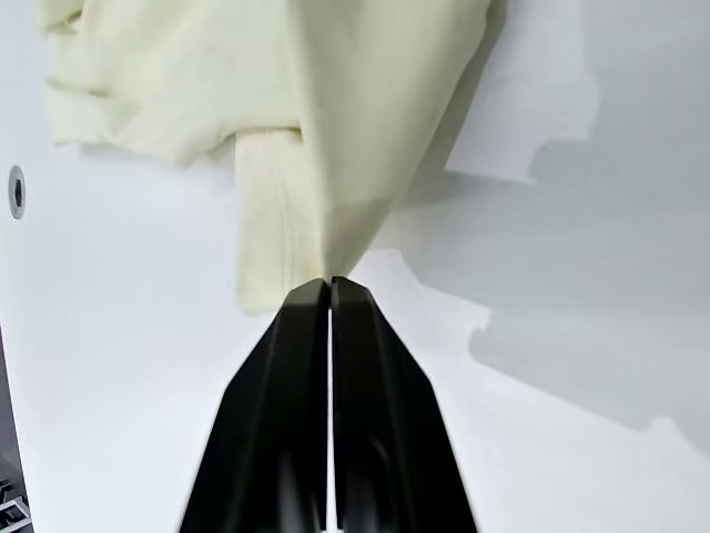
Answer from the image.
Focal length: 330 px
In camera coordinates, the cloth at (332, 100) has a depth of 10.1 cm.
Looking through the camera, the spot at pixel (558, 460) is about 11.9 cm away.
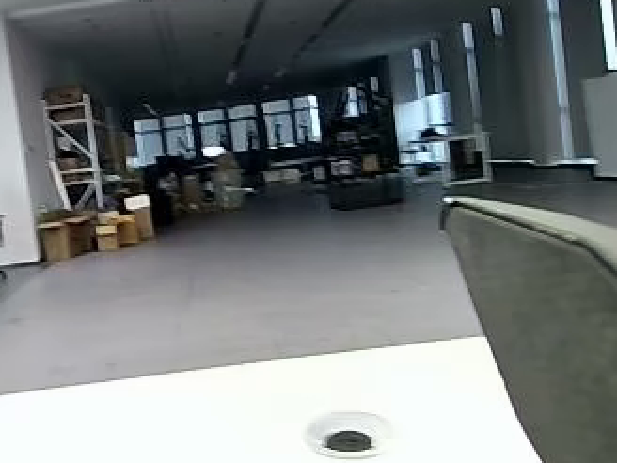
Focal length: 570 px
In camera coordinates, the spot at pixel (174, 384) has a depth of 53.4 cm.
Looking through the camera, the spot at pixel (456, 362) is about 54.6 cm away.
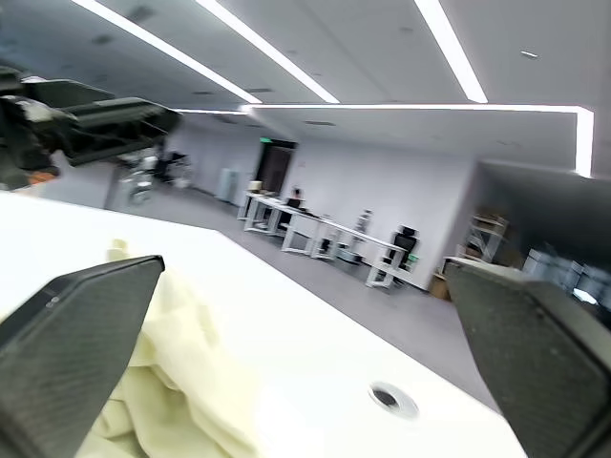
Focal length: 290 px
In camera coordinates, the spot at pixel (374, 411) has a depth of 30.0 cm.
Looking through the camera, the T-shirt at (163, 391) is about 21.5 cm away.
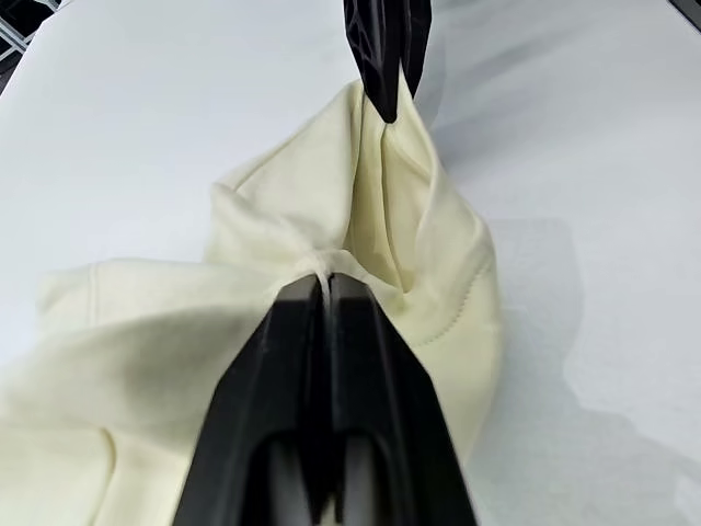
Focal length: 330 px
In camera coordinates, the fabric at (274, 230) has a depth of 13.3 cm.
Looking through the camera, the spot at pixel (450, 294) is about 12.2 cm away.
